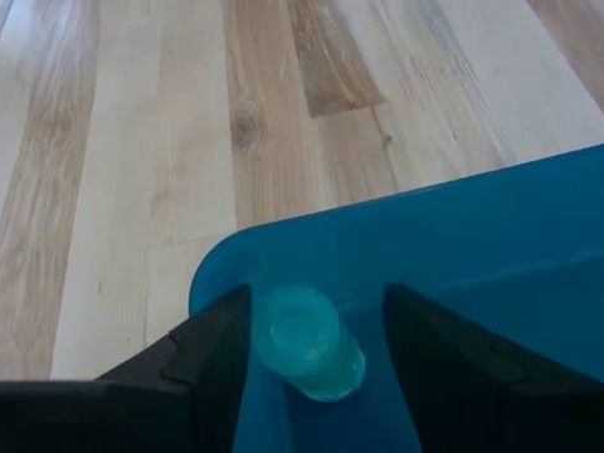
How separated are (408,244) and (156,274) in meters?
0.116

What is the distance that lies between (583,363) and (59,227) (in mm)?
237

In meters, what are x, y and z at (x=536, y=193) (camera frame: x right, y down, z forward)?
(0.065, -0.009, 0.118)

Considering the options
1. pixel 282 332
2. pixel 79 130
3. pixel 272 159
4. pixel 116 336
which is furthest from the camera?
pixel 79 130

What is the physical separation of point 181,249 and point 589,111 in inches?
7.88

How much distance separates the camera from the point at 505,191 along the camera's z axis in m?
0.114

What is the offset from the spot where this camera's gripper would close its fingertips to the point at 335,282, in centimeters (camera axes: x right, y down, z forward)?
(0.6, 0.0, 3.3)

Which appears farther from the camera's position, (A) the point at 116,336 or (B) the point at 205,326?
(A) the point at 116,336

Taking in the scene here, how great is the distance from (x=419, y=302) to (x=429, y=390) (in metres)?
0.020

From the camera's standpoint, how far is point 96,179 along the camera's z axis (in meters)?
0.220

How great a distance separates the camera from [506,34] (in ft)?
0.746

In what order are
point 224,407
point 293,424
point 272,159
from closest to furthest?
point 224,407, point 293,424, point 272,159

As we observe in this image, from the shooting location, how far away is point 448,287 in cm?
16.3

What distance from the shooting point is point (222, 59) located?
25.2 centimetres

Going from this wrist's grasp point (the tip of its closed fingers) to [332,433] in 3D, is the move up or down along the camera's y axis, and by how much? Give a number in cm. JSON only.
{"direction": "down", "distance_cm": 5.4}

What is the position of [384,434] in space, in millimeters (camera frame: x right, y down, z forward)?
(28, 72, 143)

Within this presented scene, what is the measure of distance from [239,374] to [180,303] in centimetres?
9.6

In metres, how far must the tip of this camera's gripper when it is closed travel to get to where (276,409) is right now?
0.062

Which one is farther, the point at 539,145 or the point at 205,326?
the point at 539,145

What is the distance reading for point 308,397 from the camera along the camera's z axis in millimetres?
149

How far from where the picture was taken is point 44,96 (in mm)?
262

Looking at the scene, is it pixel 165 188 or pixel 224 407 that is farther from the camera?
pixel 165 188

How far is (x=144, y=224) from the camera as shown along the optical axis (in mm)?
200

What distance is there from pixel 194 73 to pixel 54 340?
0.552ft

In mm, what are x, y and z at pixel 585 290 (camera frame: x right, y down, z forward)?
(106, 24, 157)

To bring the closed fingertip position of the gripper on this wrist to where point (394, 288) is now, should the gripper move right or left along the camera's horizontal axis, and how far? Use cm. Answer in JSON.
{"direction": "right", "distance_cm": 1.9}

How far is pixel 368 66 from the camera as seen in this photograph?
23.1 cm
